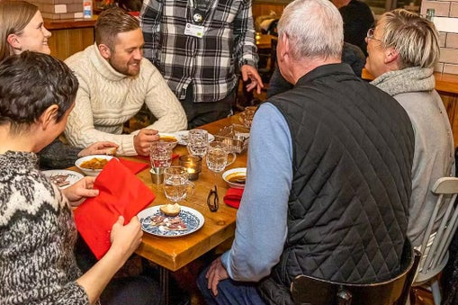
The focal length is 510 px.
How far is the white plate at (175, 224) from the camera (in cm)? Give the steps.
Edge pixels: (139, 220), (204, 222)
Real span: about 20.7 cm
Apparent span = sqrt((204 - 139)^2 + (222 - 220)^2) = 65 px
Distance = focal length * real span / apparent span = 510 * 20.7 / 65 = 162.4 cm
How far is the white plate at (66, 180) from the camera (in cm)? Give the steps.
Edge pixels: (45, 176), (84, 176)
Real span: about 14.7 cm
Apparent span = 84 - 45 = 39 px
Distance = focal length * real span / apparent span = 510 * 14.7 / 39 = 192.2 cm
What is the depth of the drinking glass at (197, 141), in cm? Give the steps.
Edge pixels: (198, 128), (198, 157)
Real span: about 12.0 cm
Apparent span = 157 - 128 = 29 px
Distance = focal length * real span / apparent span = 510 * 12.0 / 29 = 211.0 cm
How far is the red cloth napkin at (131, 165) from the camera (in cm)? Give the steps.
Edge pixels: (118, 157), (148, 168)
Real span: about 12.5 cm
Apparent span = sqrt((148 - 118)^2 + (168 - 157)^2) = 32 px
Distance = focal length * real span / apparent span = 510 * 12.5 / 32 = 199.2 cm
